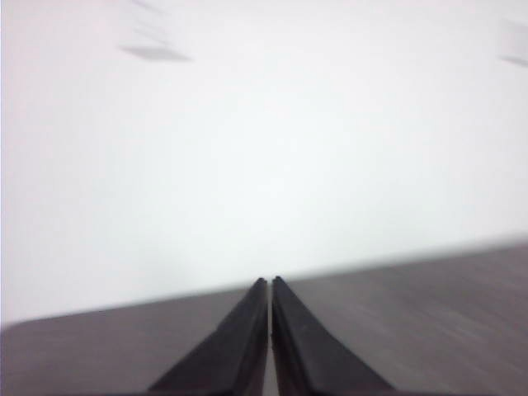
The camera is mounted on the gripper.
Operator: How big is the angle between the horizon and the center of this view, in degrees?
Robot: 18 degrees
